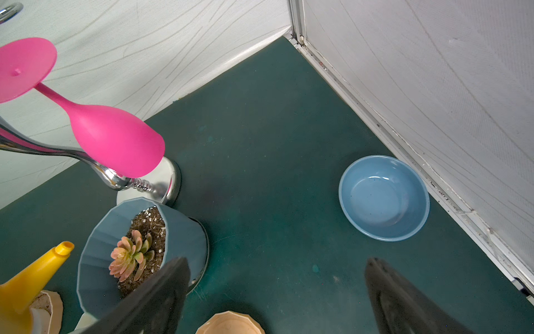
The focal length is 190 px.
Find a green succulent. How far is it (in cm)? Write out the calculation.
Pixel: (130, 253)
Edges: (117, 245), (145, 265)
Size in the image = sqrt((145 - 117)^2 + (265 - 245)^2) = 34 px
Real size ≈ 4.8 cm
Depth = focal length * real size / size in the image = 190 * 4.8 / 34 = 26.8 cm
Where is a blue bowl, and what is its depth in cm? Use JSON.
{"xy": [384, 201], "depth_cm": 30.6}
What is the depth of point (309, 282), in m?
0.295
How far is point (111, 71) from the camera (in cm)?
43.9
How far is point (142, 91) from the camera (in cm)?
49.6
